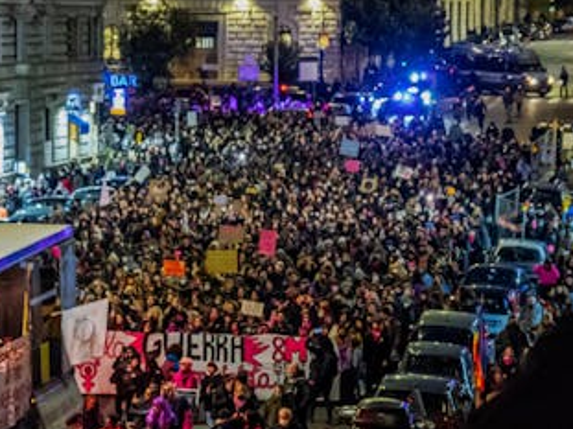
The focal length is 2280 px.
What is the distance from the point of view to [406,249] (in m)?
41.1

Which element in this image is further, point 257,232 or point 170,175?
point 170,175

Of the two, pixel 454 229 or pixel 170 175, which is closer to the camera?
pixel 454 229

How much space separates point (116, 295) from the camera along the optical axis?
3421 cm

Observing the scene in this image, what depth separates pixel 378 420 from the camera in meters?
25.6

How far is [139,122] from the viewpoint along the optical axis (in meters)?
75.3

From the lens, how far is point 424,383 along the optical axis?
28324mm

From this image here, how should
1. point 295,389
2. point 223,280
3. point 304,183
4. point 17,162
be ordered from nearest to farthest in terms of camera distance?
1. point 295,389
2. point 223,280
3. point 304,183
4. point 17,162

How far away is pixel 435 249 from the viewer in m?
42.5

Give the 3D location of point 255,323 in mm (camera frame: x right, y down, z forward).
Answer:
(-437, 1519, 31925)

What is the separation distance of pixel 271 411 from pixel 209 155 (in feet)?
115

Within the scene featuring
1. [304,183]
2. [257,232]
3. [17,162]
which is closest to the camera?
[257,232]

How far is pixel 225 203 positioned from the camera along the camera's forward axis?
46.7m

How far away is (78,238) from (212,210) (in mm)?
4575

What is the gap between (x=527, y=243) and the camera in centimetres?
4328

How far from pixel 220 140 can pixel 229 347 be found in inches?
1360

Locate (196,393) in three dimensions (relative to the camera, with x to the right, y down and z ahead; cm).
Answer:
(-117, 232, 2967)

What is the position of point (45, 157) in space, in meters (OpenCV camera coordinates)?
(-7.12, -1.69, 67.18)

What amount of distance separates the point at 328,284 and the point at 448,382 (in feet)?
27.2

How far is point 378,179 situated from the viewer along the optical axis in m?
53.9

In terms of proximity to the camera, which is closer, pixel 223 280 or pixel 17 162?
pixel 223 280

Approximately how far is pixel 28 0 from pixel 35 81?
2.65 m

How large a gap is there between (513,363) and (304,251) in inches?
448
